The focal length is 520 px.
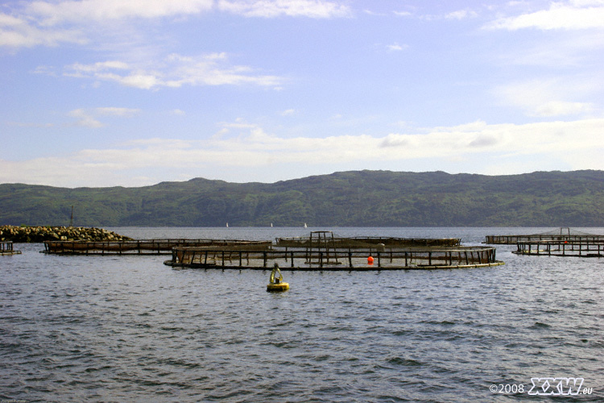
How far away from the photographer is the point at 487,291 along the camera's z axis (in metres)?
44.2

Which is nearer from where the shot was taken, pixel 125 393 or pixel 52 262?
pixel 125 393

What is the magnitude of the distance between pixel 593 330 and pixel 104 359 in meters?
24.2

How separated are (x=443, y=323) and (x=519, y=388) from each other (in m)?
11.5

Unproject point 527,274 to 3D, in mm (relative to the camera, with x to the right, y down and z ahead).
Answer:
(25607, 8291, 59250)

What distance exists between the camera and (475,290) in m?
44.5

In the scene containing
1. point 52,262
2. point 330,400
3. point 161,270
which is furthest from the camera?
point 52,262

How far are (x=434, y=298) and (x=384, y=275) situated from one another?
16553mm

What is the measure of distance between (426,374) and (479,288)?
94.0 ft

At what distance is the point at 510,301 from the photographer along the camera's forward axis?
126 ft

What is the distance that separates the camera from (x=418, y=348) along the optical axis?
23828 mm

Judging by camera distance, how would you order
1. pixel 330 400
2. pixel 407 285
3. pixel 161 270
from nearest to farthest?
pixel 330 400
pixel 407 285
pixel 161 270

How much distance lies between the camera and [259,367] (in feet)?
67.6

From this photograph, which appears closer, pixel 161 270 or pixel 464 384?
pixel 464 384

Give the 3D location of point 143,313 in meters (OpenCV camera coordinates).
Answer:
(-9.77, 6.94, 32.16)

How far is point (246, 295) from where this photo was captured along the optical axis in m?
40.2

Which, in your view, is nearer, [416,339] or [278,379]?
[278,379]

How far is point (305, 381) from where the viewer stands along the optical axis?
18.8 metres

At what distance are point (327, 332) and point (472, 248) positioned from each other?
48222mm

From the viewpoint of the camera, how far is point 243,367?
2061 cm

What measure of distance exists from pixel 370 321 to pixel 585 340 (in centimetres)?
1103

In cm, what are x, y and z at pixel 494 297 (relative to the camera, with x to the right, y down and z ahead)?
(1509, 747, 4075)

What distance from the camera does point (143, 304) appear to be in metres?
36.1
